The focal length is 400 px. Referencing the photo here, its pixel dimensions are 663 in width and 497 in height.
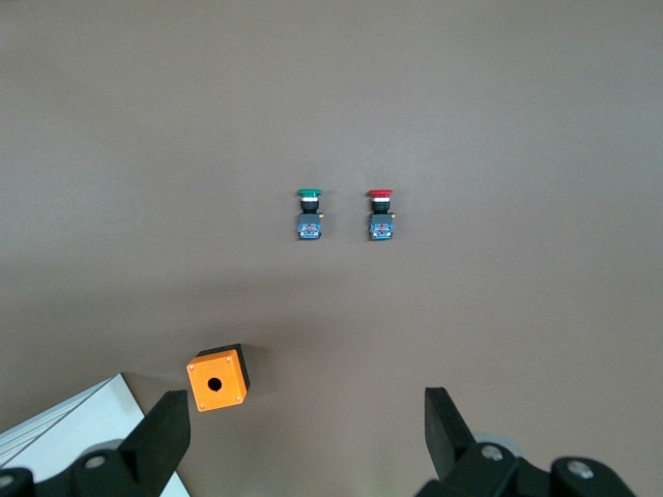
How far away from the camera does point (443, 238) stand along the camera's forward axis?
25.78 inches

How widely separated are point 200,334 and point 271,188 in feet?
0.893

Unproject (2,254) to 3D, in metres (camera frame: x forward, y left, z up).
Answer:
(0.655, 0.546, -0.007)

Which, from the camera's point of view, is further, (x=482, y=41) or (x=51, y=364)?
(x=51, y=364)

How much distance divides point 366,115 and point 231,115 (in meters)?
0.213

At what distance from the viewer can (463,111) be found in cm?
63.2

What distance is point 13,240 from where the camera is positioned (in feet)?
2.141

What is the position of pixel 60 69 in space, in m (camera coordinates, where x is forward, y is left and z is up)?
(0.625, 0.430, 0.284)

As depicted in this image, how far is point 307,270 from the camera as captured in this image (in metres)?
0.660

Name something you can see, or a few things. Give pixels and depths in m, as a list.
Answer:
- green button [309,213]: 0.633 m
- cabinet [62,431]: 0.509 m
- red button [379,215]: 0.622 m
- orange box [218,379]: 0.628 m

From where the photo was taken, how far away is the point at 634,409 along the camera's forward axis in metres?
0.686

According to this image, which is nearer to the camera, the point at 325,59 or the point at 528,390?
the point at 325,59

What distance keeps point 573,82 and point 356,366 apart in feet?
1.887

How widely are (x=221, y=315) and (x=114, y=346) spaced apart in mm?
191

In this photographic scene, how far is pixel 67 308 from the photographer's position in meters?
0.665

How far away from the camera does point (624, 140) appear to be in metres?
0.637

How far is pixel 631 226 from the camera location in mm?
652
